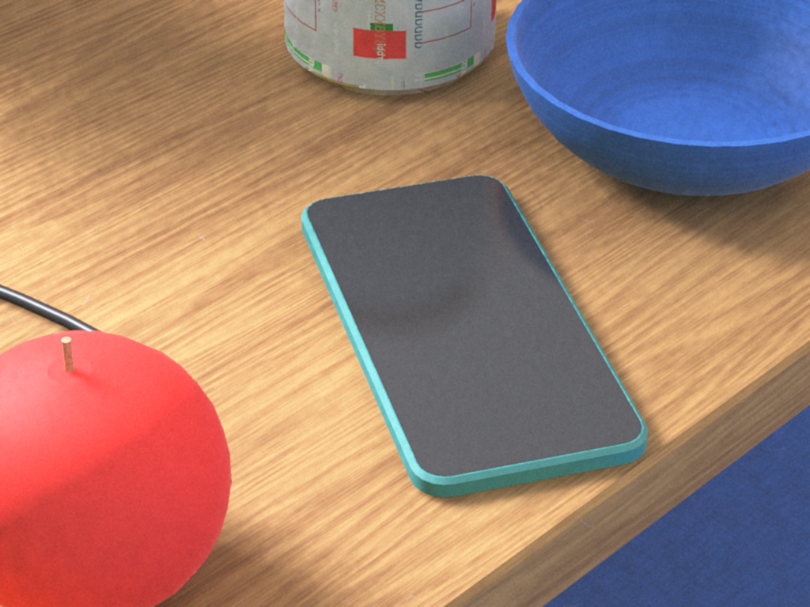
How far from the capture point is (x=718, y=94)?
0.825 m

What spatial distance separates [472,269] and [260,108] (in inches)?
5.46

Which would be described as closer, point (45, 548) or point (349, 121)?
point (45, 548)

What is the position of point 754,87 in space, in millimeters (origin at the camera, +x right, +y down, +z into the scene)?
(133, -82, 824)

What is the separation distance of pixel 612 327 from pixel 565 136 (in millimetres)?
77

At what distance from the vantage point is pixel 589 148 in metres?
0.746

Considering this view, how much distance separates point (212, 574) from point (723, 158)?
0.231 m

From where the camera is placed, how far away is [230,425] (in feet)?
2.213

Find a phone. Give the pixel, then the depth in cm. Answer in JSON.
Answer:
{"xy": [470, 337], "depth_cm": 69.7}

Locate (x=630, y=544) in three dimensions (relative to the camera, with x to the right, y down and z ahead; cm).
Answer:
(15.9, 17.0, 152.5)

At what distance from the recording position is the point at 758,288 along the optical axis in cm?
73.4

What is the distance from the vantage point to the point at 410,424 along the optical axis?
663mm

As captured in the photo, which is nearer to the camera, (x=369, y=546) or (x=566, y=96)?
(x=369, y=546)

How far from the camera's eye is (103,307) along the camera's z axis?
72.3cm

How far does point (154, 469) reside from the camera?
1.853 ft

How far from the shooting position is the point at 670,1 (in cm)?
83.6

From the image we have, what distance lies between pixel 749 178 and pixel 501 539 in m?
0.178

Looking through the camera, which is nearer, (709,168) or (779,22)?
(709,168)
